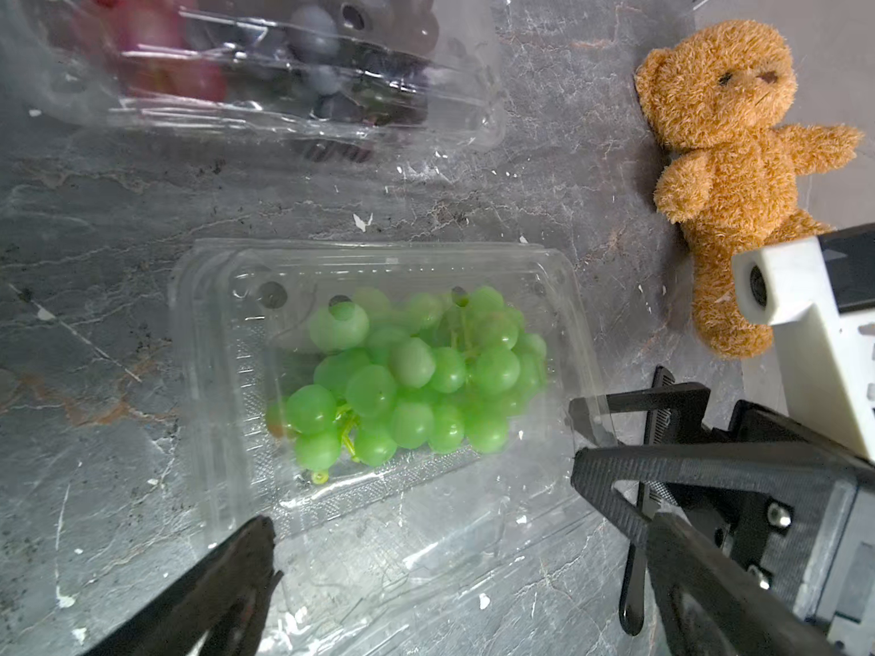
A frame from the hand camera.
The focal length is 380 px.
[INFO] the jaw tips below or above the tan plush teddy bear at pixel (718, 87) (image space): below
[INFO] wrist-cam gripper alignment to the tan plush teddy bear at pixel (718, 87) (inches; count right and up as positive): +9.3, +4.5
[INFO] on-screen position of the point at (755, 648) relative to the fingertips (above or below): below
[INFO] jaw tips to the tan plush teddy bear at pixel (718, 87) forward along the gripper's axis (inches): 13.7
